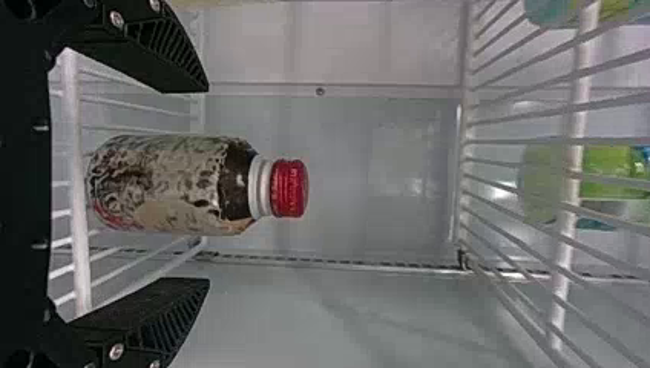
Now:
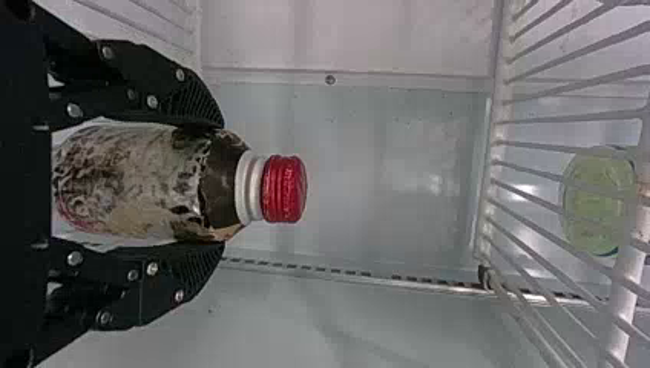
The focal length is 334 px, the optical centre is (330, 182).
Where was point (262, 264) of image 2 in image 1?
[265, 258]
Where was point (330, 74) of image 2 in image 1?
[320, 86]
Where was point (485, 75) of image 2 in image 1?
[454, 85]
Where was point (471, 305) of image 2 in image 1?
[453, 283]
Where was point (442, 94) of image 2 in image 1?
[419, 102]
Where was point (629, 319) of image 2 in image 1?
[567, 266]
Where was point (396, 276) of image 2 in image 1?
[386, 263]
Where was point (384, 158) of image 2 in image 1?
[371, 159]
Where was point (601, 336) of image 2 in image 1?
[549, 284]
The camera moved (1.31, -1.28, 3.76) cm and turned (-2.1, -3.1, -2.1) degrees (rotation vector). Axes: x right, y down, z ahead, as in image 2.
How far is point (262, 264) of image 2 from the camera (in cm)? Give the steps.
Same point in image 1: (265, 258)
Lens distortion: small
Corrected for the turn = (265, 258) rotated by (2.1, 3.1, 2.1) degrees = (282, 243)
Shift in y = 243 - 264 = -21 px
Pixels from centre = 243 - 182 = 61 px
Depth = (focal length · move down - pixels from centre · move ahead) / shift = (334 · (-1.28) - 61 · 3.76) / (-21) = (-427.52 - 229.36) / (-21) = -656.88 / (-21) = 31.3 cm
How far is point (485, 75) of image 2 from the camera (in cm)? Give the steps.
Same point in image 1: (454, 85)
Lens distortion: small
Corrected for the turn = (454, 85) rotated by (2.1, 3.1, 2.1) degrees = (480, 74)
Shift in x = 480 - 485 = -5 px, too small to triangulate
Depth ≈ 29.3 cm
